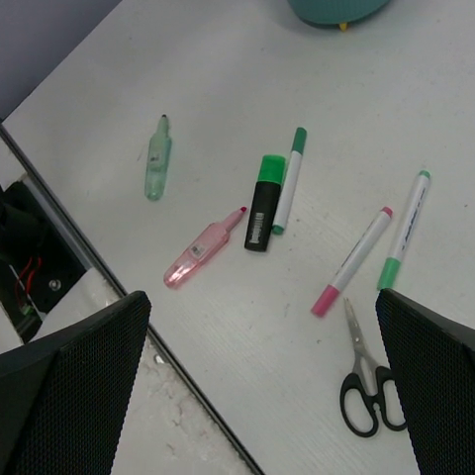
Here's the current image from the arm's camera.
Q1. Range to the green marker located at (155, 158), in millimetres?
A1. 469 mm from the camera.

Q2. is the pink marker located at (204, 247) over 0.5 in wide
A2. yes

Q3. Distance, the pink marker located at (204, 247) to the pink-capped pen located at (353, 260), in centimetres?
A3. About 15.4 cm apart.

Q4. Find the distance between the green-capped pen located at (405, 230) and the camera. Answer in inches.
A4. Maybe 14.1 in.

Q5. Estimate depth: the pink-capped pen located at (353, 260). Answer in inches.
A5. I'd estimate 14.3 in.

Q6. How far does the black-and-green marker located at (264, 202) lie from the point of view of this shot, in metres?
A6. Roughly 0.404 m from the viewpoint.

